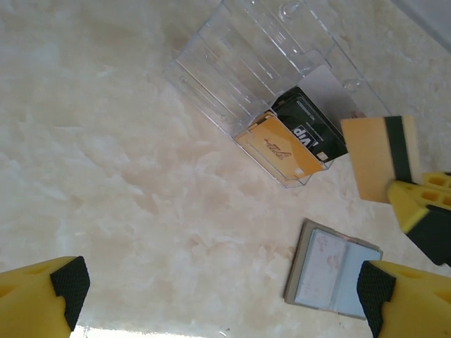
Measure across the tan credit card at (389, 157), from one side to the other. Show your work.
Real size ~ 5.1 cm
Opposite edges: (352, 163), (418, 153)
Apparent size = sqrt((418 - 352)**2 + (163 - 153)**2) = 67 px
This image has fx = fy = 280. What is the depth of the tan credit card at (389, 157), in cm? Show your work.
Depth = focal length * real size / apparent size = 280 * 5.1 / 67 = 21.3 cm
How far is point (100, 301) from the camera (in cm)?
25.7
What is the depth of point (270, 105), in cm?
28.7
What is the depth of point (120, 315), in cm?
26.4
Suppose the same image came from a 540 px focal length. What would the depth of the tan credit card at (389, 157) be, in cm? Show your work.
Depth = focal length * real size / apparent size = 540 * 5.1 / 67 = 41.1 cm
